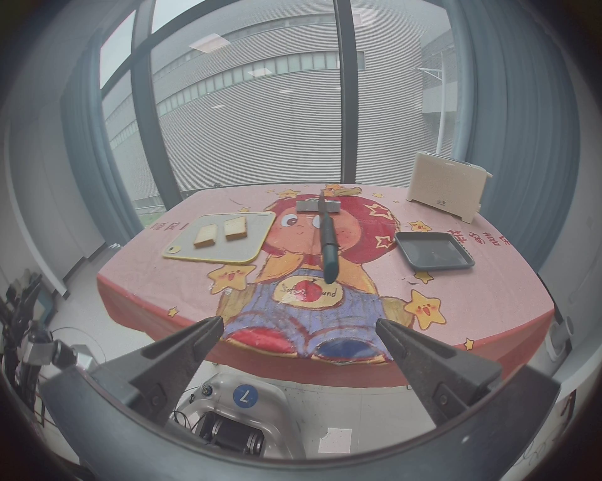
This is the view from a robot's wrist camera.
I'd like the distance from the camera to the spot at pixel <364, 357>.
149mm.

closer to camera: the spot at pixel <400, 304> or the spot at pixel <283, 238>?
The spot at pixel <400, 304>.

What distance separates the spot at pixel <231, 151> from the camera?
983mm.

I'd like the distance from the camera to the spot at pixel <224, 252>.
305mm.

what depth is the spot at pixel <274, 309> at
206mm.

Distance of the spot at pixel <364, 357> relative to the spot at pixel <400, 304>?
91mm.

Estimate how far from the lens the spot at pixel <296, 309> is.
205mm.

